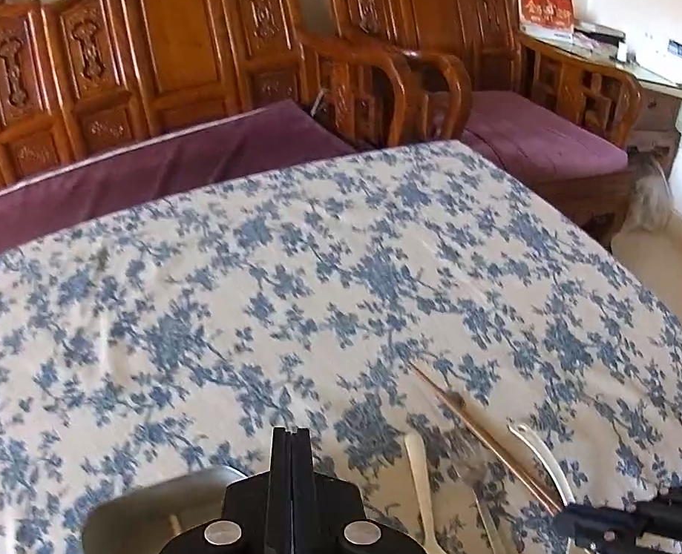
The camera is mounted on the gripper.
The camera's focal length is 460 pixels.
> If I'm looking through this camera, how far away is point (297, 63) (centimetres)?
121.5 cm.
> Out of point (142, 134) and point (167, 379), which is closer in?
Point (167, 379).
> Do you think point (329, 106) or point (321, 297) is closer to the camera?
Point (321, 297).
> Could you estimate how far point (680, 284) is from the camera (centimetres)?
132.0 cm.
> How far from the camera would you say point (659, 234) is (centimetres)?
154.6 cm.
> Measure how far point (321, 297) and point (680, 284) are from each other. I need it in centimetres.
151.3 cm.
